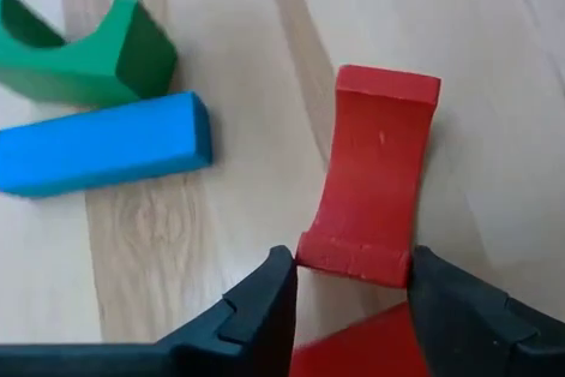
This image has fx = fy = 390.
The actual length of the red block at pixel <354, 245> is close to 6 centimetres.
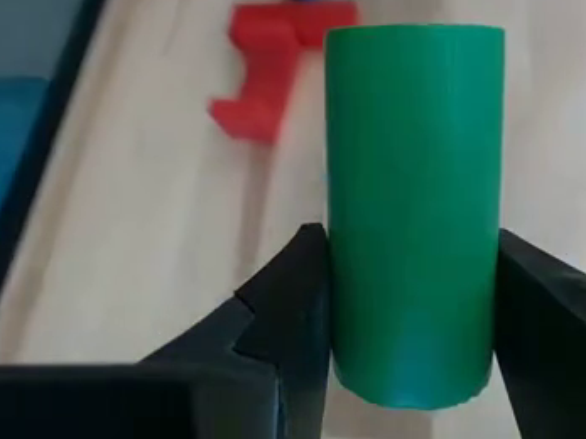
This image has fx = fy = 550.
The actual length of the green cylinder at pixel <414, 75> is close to 6 centimetres.
